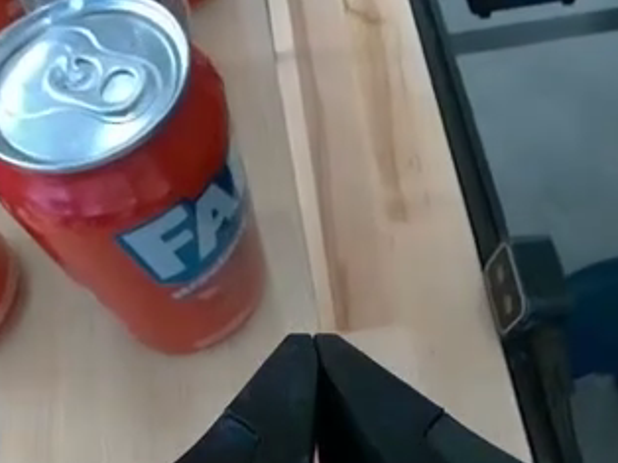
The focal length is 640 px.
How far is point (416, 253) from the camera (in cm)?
41.0
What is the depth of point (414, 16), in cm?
49.9
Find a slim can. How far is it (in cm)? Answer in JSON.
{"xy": [93, 93], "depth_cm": 14.6}
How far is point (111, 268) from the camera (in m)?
0.171
